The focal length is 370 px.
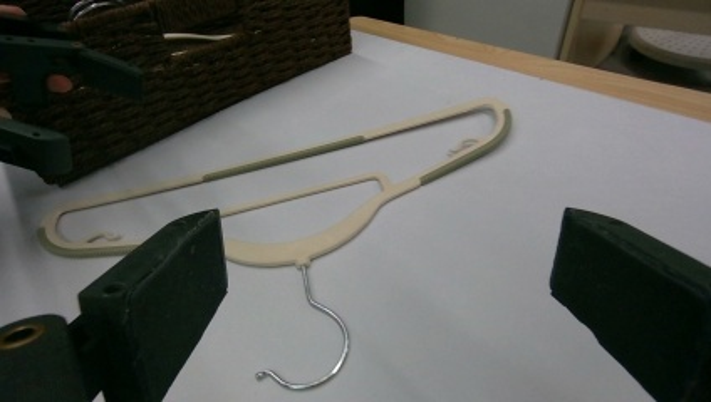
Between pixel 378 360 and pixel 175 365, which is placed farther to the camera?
pixel 378 360

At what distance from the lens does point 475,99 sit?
35.4 centimetres

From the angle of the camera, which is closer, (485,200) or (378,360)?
(378,360)

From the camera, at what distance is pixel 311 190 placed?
0.967ft

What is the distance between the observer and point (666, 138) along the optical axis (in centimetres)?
29.0

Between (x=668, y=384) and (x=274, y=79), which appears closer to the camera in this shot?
(x=668, y=384)

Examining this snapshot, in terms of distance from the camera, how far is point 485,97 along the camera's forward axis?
0.351 m

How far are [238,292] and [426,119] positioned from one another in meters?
0.225

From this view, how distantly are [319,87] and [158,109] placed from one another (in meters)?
0.173

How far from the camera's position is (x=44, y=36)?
0.801 feet

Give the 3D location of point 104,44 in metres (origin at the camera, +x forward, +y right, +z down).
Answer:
(0.311, -0.215, -0.134)

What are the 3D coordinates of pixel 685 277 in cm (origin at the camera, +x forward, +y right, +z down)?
(6.3, 5.8, 1.3)

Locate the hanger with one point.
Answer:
(285, 248)

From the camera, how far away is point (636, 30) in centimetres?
153.7

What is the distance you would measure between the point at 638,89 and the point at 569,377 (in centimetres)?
34.9

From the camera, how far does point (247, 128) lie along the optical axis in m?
0.379

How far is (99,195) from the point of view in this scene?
1.065 feet

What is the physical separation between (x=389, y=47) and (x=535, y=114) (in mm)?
235
